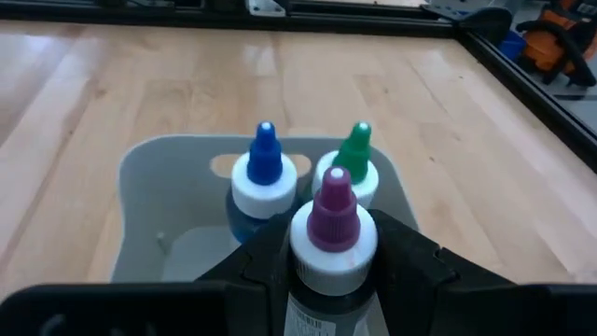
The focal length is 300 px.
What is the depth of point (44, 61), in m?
0.324
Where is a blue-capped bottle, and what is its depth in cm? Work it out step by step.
Location: (263, 177)
Edge pixels: (231, 187), (296, 180)
Span in pixels = √((296 - 231)² + (187 - 180)²) = 65 px
Actual span ≈ 2.5 cm
Depth = focal length × actual span / span in pixels = 300 × 2.5 / 65 = 11.5 cm
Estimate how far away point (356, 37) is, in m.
0.443
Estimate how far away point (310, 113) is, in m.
0.312
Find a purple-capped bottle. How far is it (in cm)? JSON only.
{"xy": [333, 245], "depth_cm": 8.2}
